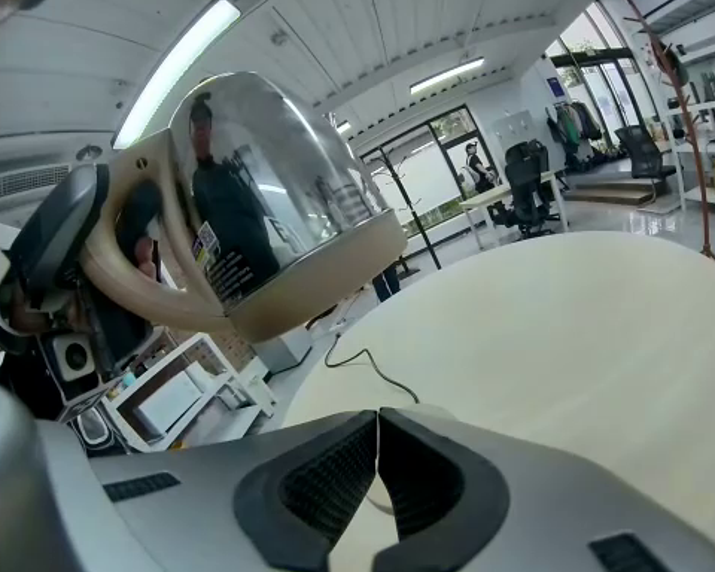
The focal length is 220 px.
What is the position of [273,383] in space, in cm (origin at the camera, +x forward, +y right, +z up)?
(273.3, -111.3, -125.3)

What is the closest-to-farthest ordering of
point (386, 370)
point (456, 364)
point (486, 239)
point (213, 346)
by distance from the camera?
point (456, 364) < point (386, 370) < point (213, 346) < point (486, 239)

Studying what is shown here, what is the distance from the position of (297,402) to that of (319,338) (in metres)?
2.914

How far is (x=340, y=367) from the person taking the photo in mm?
594

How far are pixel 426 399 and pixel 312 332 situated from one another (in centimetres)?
371.3

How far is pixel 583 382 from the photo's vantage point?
192mm

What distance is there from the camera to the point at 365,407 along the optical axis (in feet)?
1.305

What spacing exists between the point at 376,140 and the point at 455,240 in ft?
9.375

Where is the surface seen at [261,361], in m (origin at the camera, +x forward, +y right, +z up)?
(2.959, -1.350, -1.029)

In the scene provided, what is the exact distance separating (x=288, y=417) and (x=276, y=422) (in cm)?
177.6

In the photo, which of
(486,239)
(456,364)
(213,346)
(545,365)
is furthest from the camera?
(486,239)

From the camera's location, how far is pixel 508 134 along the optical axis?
343.3 centimetres

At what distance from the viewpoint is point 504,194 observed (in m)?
2.054

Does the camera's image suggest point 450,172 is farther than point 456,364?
Yes

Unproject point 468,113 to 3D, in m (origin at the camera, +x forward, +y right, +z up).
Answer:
(4.039, 2.369, 3.892)

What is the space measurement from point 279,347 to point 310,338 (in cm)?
58.4

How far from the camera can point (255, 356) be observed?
2951mm

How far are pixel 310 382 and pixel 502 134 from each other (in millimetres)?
5240

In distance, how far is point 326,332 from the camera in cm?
347.2

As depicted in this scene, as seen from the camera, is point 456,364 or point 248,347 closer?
point 456,364

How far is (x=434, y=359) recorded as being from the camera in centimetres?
42.0

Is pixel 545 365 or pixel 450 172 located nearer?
pixel 545 365

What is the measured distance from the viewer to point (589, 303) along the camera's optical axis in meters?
0.287
